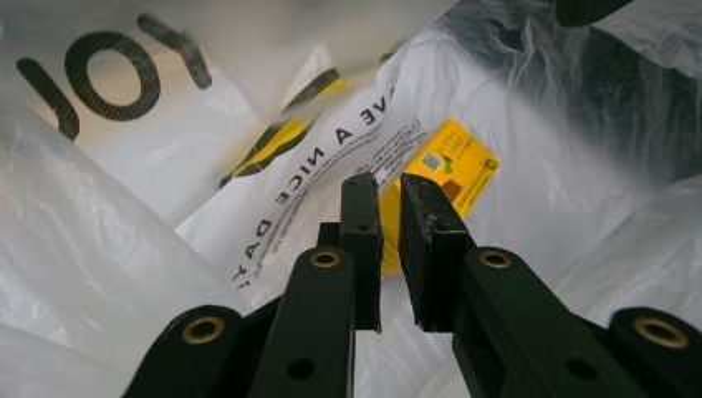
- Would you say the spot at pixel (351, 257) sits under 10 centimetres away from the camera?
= yep
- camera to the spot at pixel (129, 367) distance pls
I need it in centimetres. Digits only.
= 20.0
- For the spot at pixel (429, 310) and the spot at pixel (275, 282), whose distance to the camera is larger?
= spot at pixel (275, 282)
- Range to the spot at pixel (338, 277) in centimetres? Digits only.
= 6.7
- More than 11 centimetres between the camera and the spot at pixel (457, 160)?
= yep
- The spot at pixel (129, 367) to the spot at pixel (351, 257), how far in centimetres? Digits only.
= 19.7
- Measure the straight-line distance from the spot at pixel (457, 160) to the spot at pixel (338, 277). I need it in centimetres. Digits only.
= 14.3
